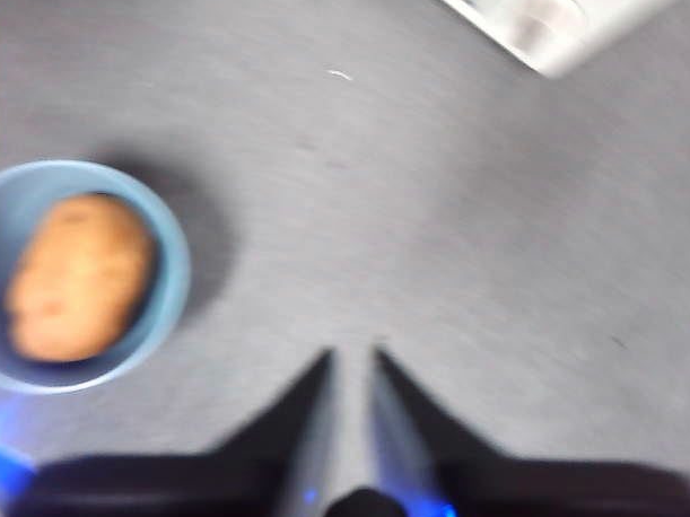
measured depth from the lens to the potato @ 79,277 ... 27.0 cm
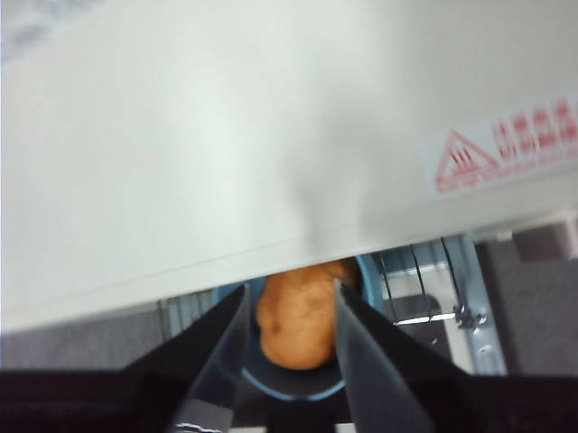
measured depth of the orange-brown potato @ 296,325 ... 24.7 cm
